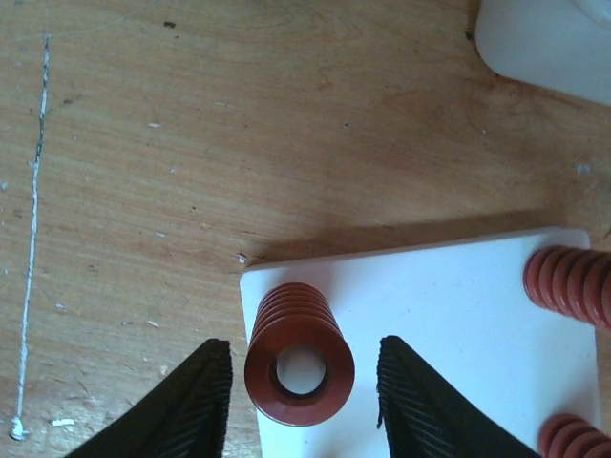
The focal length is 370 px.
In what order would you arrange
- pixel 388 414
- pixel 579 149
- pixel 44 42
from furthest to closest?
1. pixel 579 149
2. pixel 44 42
3. pixel 388 414

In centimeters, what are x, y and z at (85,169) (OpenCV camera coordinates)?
(-9.6, -2.5, 16.2)

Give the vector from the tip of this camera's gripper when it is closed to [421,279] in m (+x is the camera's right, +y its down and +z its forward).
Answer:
(0.051, -0.010, 0.067)

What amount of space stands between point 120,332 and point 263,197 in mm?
90

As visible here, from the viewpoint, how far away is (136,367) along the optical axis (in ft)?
0.556

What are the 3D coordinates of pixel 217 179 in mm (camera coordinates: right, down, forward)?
(-38, -21, 167)

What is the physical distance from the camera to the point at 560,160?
0.180 m

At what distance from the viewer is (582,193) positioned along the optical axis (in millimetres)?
182

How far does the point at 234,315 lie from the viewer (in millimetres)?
172

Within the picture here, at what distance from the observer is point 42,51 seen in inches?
6.21

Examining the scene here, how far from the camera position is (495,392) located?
169 millimetres

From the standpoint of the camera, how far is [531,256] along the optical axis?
0.166 m

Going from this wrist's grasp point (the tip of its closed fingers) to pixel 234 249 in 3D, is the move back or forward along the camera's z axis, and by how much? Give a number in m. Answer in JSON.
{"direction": "forward", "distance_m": 0.074}

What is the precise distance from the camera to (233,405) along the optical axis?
0.174 meters

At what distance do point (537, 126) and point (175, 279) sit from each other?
7.36 inches

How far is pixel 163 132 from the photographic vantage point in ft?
0.538

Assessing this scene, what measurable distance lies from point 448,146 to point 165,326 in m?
0.157

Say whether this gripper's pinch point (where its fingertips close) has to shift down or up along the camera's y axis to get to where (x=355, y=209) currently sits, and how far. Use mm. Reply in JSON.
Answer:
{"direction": "up", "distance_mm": 41}

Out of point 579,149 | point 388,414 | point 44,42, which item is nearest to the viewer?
point 388,414

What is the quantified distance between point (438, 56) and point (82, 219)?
0.179m

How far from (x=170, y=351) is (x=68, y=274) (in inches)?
2.26

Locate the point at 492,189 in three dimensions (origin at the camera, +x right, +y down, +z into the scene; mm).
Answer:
(92, -18, 178)

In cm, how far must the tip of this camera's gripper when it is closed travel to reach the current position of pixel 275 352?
1.2

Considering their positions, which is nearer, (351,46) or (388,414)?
(388,414)

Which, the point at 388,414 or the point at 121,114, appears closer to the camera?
the point at 388,414

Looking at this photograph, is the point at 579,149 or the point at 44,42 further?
the point at 579,149

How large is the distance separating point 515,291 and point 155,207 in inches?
6.57
